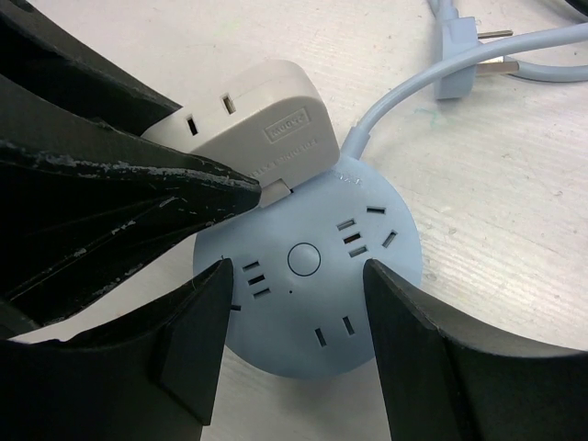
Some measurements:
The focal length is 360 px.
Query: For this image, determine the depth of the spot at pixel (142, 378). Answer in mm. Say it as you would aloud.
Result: sixty-seven millimetres
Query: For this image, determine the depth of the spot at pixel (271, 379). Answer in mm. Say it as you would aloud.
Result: one hundred eighty millimetres
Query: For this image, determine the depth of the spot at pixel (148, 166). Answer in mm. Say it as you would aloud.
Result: eighty-seven millimetres
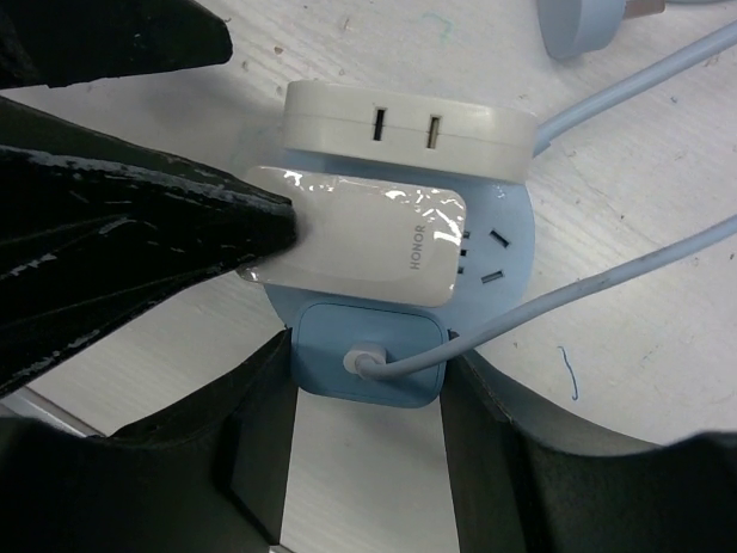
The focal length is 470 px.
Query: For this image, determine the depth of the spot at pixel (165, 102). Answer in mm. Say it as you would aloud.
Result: two hundred millimetres
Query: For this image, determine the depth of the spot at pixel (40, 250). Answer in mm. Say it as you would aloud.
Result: eighty millimetres
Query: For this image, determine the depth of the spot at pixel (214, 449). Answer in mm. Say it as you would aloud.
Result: sixty-eight millimetres
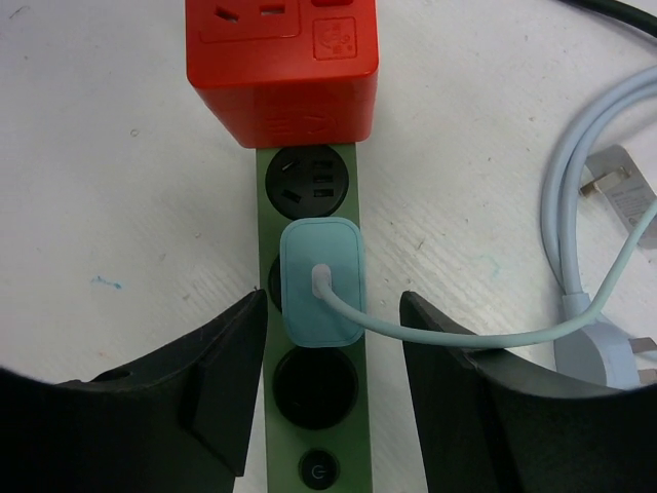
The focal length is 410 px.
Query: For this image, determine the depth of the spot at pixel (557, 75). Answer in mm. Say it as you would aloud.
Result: two hundred nine millimetres
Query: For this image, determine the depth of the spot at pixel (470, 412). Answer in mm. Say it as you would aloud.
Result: seventy-four millimetres
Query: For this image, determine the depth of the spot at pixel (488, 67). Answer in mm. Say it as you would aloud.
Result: two hundred ten millimetres
